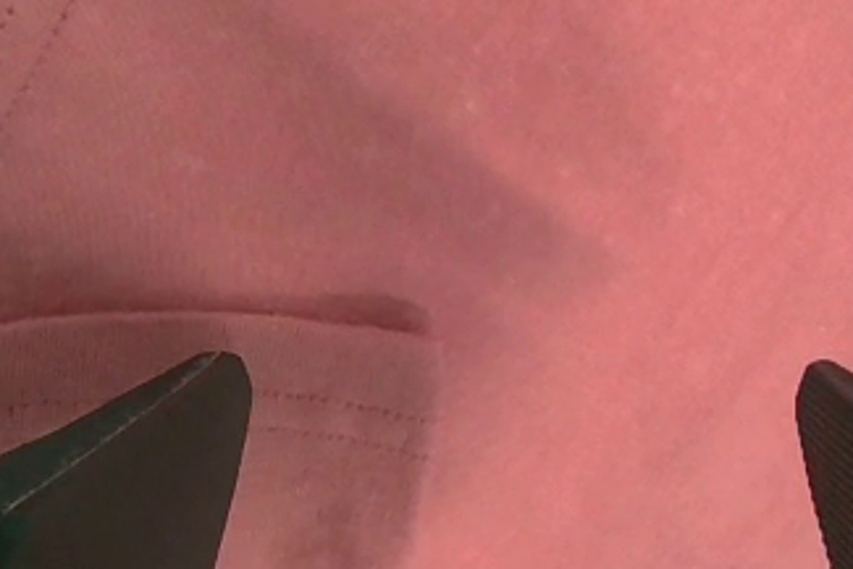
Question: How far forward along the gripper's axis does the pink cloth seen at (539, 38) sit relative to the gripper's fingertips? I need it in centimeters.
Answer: Around 5.1 centimeters.

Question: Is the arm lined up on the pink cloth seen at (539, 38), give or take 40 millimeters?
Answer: Yep.

